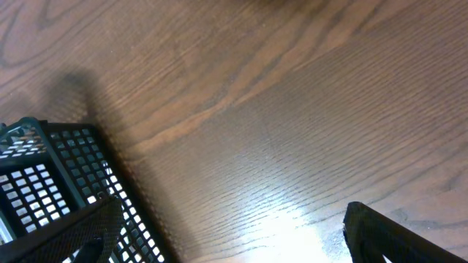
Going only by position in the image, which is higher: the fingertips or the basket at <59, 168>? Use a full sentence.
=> The basket at <59, 168> is higher in the image.
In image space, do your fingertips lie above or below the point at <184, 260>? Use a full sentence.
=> In the frame, the fingertips are above the point at <184, 260>.
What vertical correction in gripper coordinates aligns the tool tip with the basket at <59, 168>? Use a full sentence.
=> The up/down offset of the basket at <59, 168> from the tool axis, in the tool frame, is 7.0 centimetres down.
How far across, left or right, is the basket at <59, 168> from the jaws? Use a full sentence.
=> To be in line with the basket at <59, 168>, the fingertips should slide 18.5 centimetres left.
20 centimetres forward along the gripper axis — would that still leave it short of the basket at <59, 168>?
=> No
